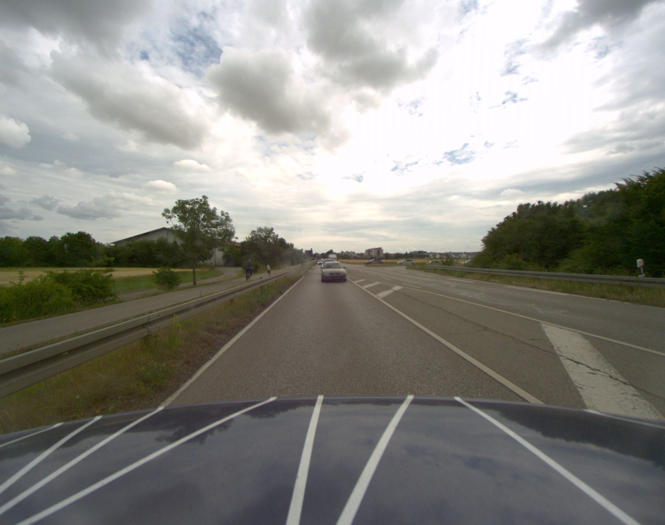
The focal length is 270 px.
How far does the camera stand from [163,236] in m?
54.2

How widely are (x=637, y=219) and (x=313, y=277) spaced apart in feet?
68.9

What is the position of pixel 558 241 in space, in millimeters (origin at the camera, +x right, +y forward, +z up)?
(21038, 25867, 1905)

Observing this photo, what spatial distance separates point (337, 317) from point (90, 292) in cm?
1057

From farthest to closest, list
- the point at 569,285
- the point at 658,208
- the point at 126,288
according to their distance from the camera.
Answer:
the point at 126,288 → the point at 658,208 → the point at 569,285

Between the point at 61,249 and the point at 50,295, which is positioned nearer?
the point at 50,295

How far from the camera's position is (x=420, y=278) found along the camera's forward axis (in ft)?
69.2

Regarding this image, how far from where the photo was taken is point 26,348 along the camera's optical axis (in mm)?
5195

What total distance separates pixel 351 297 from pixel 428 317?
458cm

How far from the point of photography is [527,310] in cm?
808

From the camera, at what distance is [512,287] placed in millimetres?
13704

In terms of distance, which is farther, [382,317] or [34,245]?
[34,245]

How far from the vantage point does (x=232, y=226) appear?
69.4 feet

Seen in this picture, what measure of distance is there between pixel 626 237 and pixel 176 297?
24.0 m

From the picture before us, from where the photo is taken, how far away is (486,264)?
22.7 metres

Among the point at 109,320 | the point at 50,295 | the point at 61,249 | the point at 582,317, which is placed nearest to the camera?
the point at 582,317

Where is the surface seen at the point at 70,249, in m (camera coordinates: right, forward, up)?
(-54.25, 52.41, 2.67)

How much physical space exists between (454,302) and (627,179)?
52.9 feet

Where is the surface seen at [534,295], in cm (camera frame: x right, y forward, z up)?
(795, 1089, -133)

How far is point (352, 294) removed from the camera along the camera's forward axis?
41.4 feet

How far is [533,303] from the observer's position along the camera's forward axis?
921cm

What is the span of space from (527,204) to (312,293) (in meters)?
38.9

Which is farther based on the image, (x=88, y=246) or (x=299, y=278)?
(x=88, y=246)
